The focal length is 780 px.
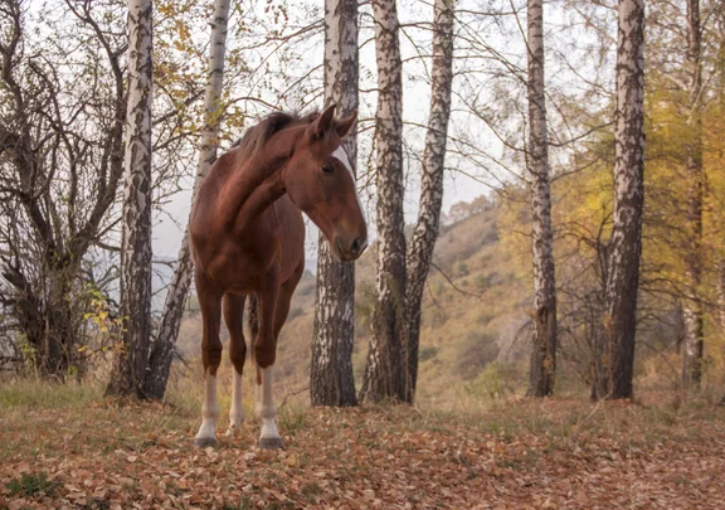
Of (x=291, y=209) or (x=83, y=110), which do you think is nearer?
(x=291, y=209)

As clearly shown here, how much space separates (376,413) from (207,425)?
9.44ft

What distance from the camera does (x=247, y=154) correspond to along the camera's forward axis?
220 inches

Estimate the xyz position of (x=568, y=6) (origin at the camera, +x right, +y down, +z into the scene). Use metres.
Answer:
(4.91, -5.92, 18.59)

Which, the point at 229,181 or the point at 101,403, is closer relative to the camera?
the point at 229,181

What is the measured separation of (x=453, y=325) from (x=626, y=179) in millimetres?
40937

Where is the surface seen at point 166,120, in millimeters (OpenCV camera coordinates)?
(-3076, -2116, 12253)

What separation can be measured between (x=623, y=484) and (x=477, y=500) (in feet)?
5.67

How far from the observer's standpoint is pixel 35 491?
12.7ft

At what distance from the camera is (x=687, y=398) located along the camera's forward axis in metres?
12.7

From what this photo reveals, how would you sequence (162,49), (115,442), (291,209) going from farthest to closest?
(162,49) > (291,209) > (115,442)

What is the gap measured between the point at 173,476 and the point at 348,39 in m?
5.35

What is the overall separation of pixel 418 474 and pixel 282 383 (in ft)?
112

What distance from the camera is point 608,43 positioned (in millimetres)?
20111

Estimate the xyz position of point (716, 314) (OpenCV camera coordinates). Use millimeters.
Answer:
(8512, 1421, 18670)

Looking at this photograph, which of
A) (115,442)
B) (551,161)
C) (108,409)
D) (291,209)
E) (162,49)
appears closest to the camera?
(115,442)

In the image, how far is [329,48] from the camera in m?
8.42

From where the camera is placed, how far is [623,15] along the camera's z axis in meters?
12.1

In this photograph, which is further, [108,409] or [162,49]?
[162,49]

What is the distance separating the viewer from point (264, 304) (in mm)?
5681

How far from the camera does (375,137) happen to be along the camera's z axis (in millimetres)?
10389

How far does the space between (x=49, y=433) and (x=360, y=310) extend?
509cm

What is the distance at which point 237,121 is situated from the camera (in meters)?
9.39
